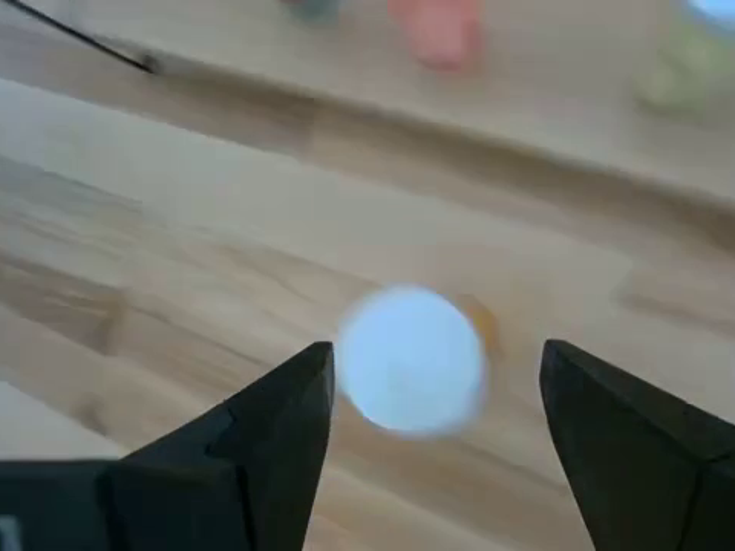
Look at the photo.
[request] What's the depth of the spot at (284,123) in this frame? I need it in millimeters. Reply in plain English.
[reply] It's 241 millimetres away.
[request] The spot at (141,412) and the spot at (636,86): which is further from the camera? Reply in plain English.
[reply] It's the spot at (141,412).
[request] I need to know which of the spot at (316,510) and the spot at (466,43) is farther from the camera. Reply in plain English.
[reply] It's the spot at (316,510).
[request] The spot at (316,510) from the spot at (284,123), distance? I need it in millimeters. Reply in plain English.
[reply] Estimated: 187 millimetres.
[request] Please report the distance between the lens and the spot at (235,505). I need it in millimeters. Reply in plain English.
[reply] Close to 57 millimetres.
